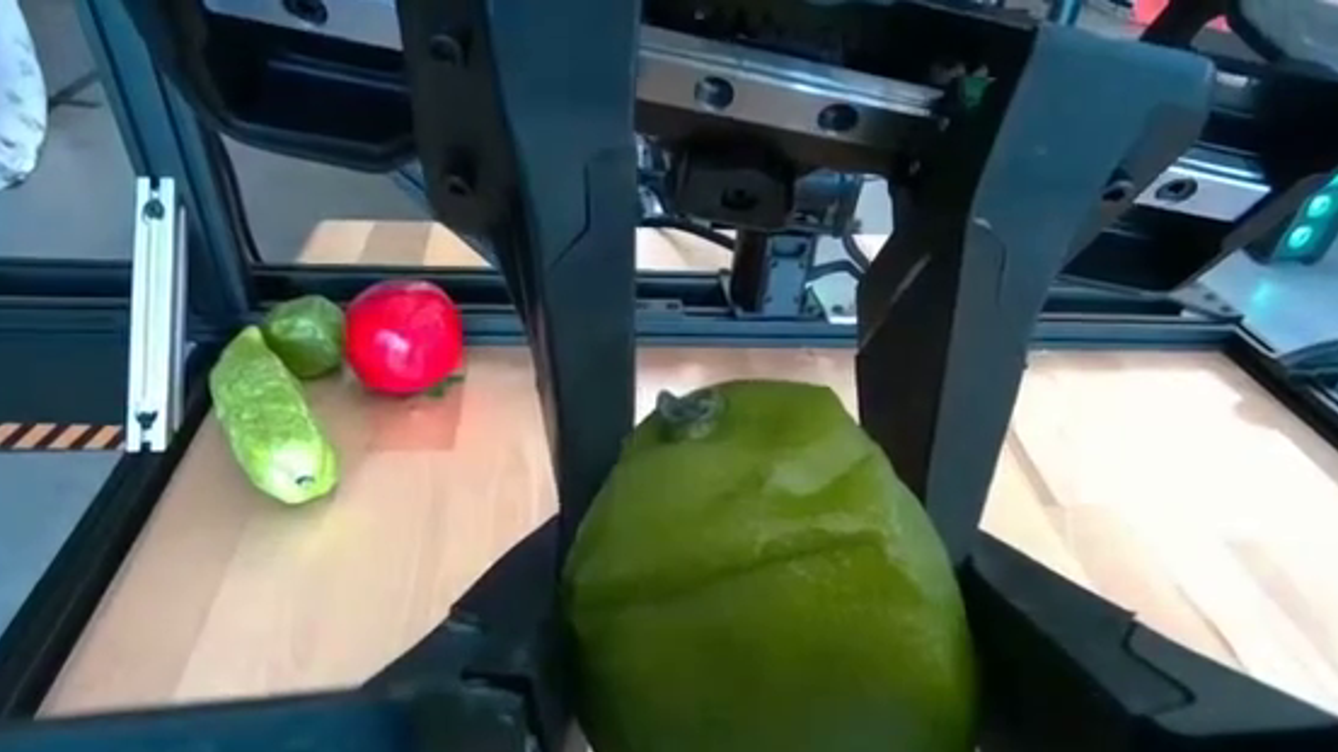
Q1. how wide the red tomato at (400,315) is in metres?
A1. 0.064

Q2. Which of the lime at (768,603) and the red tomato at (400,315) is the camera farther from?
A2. red tomato

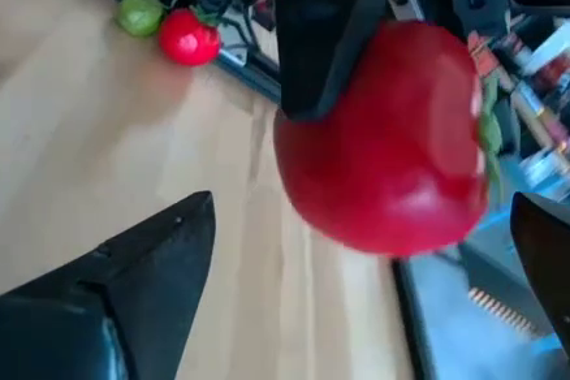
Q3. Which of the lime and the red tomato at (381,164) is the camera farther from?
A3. lime

